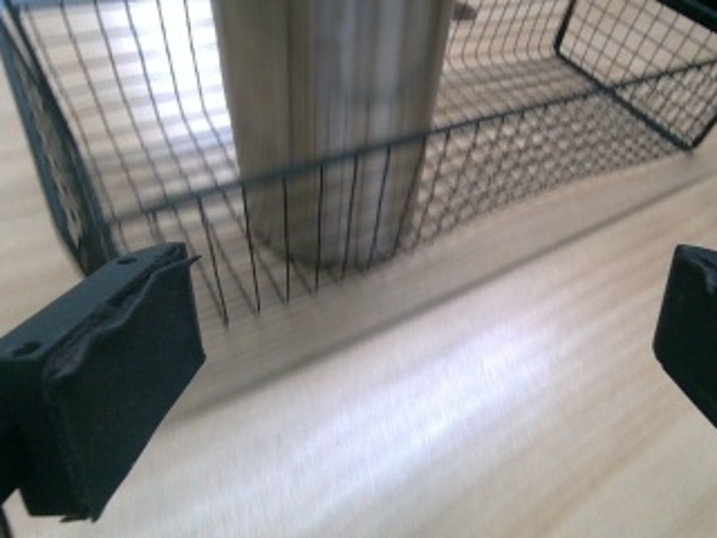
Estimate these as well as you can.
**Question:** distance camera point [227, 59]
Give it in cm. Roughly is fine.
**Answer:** 18

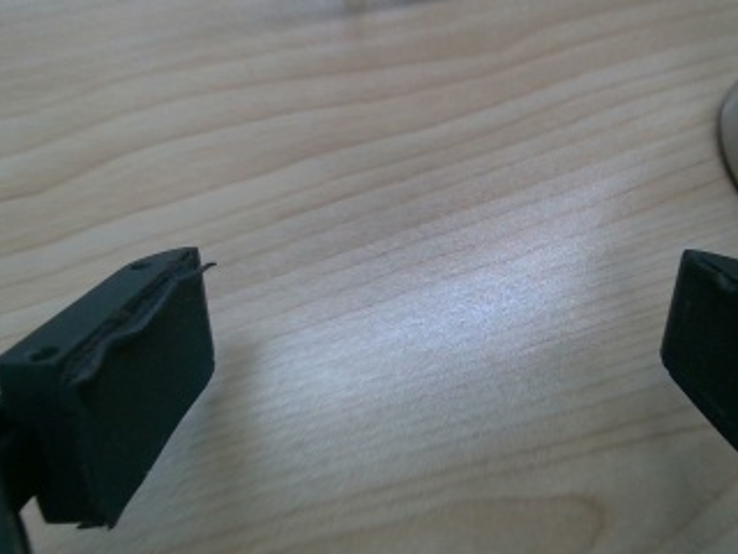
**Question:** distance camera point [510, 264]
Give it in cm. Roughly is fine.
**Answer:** 12

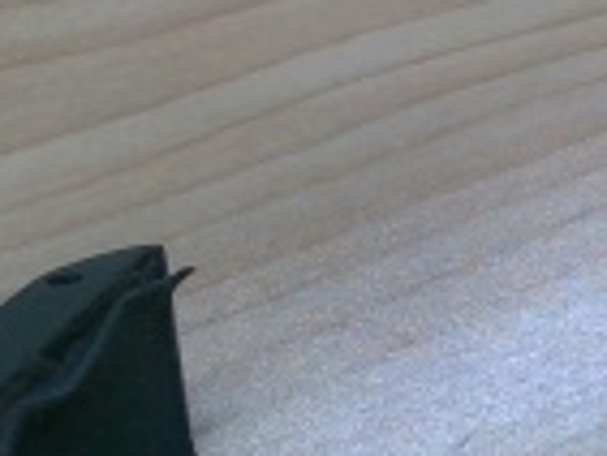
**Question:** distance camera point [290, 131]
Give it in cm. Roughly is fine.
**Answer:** 13

